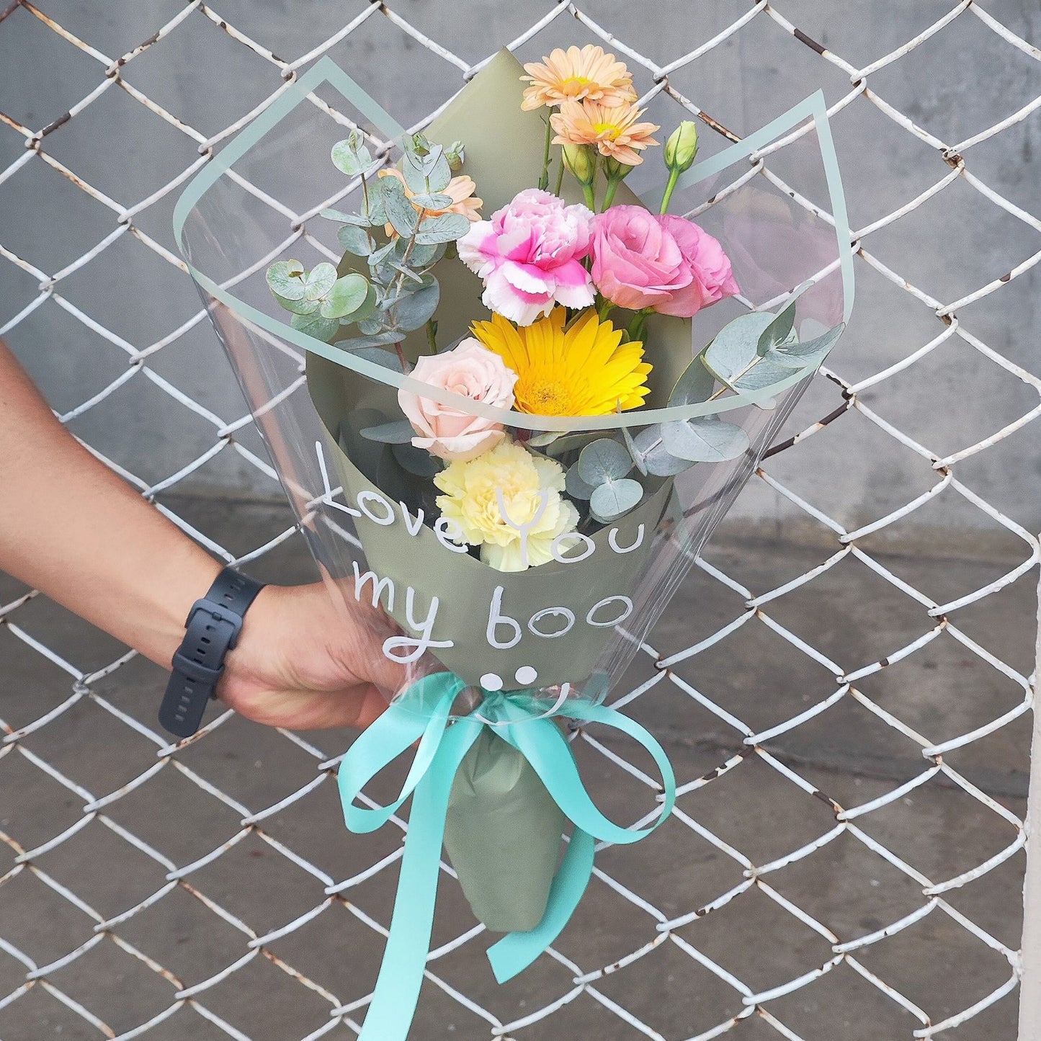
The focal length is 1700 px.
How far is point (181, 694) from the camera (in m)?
0.955
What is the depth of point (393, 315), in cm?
71.8
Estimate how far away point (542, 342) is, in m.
0.718
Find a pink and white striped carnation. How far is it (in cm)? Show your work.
Position in the image: (531, 256)
Edges: (481, 297), (591, 212)
Span in pixels = √((591 - 481)² + (297 - 212)²) = 139 px
True span ≈ 5.6 cm
Distance = focal length · true span / span in pixels = 1700 · 5.6 / 139 = 68.5 cm
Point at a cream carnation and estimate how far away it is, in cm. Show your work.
Position in the image: (517, 500)
Edges: (444, 470), (563, 534)
Span in pixels = √((563 - 444)² + (534 - 470)²) = 135 px
True span ≈ 5.6 cm
Distance = focal length · true span / span in pixels = 1700 · 5.6 / 135 = 70.5 cm
